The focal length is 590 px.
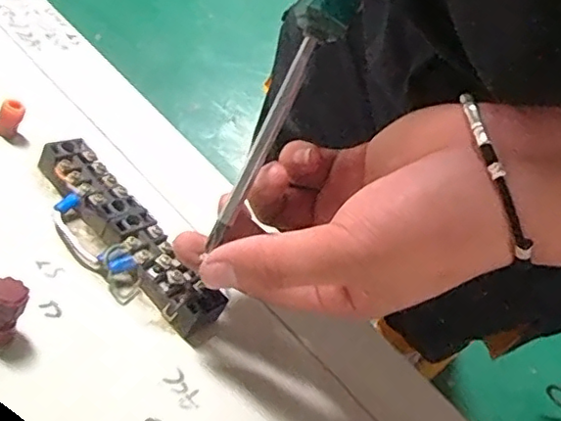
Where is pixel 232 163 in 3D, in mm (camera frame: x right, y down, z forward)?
(-115, -114, 1412)

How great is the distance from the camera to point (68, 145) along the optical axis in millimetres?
296

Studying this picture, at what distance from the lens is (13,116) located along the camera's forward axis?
29.5 cm

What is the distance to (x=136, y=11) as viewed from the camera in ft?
5.17

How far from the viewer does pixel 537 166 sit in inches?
8.37

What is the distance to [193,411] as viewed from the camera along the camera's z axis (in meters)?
0.24

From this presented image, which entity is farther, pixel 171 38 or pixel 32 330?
pixel 171 38

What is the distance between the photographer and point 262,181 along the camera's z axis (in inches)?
9.85

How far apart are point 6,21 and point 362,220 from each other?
296 millimetres

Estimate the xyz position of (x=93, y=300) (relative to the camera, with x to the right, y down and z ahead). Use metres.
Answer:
(-0.081, 0.039, 0.254)

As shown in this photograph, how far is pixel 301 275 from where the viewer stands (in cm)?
22.2

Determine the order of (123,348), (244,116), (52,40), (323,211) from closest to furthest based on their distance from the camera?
(123,348)
(323,211)
(52,40)
(244,116)

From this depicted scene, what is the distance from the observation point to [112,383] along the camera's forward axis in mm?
230

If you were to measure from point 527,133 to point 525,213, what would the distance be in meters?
0.03

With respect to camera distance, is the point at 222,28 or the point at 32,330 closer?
the point at 32,330

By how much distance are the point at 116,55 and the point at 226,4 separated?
320 millimetres

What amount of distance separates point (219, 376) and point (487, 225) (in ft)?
0.42

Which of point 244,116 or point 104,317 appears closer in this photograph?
point 104,317

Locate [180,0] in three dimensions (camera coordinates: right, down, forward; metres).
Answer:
(-0.269, -0.566, 1.580)

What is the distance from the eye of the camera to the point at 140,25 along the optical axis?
1.56 metres

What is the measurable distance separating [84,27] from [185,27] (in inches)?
10.41

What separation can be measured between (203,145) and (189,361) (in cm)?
122.0

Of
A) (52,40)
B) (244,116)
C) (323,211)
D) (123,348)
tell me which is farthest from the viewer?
(244,116)
